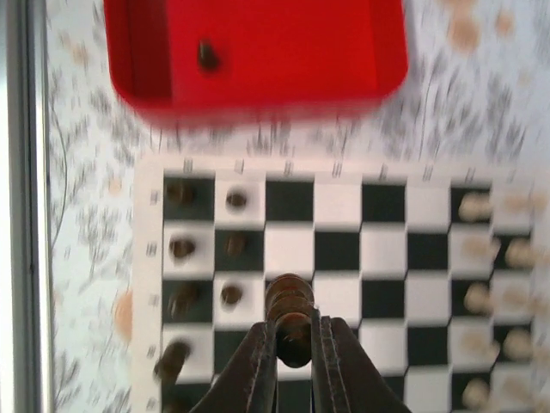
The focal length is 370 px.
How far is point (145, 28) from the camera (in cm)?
26.8
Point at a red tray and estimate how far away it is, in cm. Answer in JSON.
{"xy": [310, 53], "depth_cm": 28.3}
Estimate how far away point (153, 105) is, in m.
0.213
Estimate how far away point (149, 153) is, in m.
0.269
